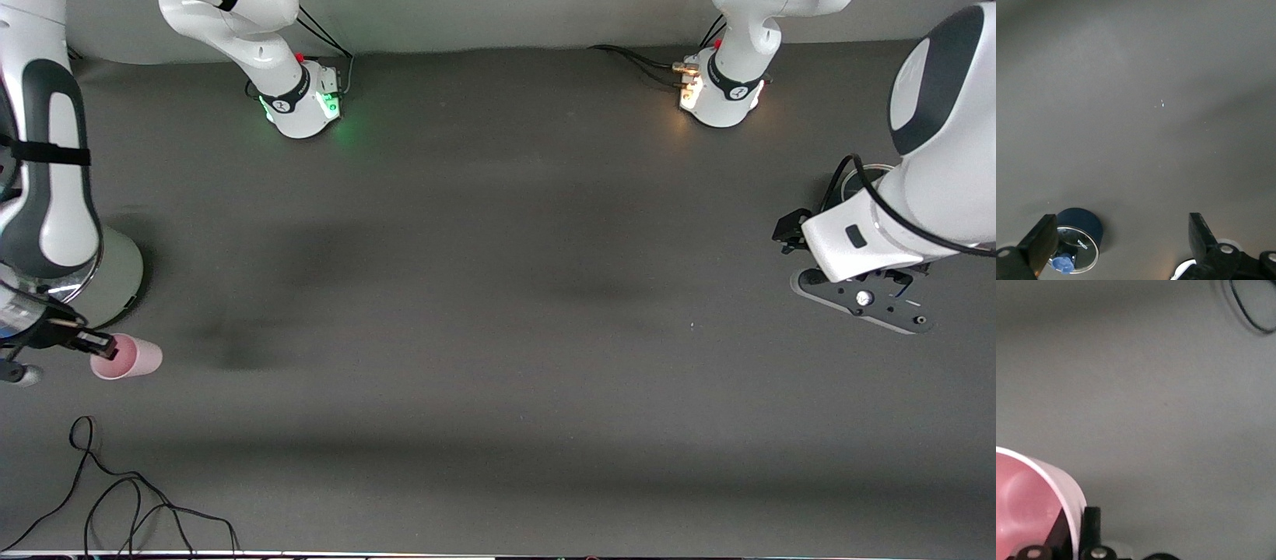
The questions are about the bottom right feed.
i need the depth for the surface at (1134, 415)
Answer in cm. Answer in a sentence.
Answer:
The camera sees the surface at (1134, 415) at a depth of 35.9cm.
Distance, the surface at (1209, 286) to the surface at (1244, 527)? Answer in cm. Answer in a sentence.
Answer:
From the surface at (1209, 286) to the surface at (1244, 527) it is 24.8cm.
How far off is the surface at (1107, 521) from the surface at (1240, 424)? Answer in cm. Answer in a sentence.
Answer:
Measured in 3D, the distance from the surface at (1240, 424) to the surface at (1107, 521) is 16.7cm.
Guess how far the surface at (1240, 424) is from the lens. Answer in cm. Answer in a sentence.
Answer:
The depth of the surface at (1240, 424) is 37.2cm.
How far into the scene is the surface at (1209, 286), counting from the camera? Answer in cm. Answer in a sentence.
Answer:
From the viewpoint of this photo, the surface at (1209, 286) is 36.3cm away.
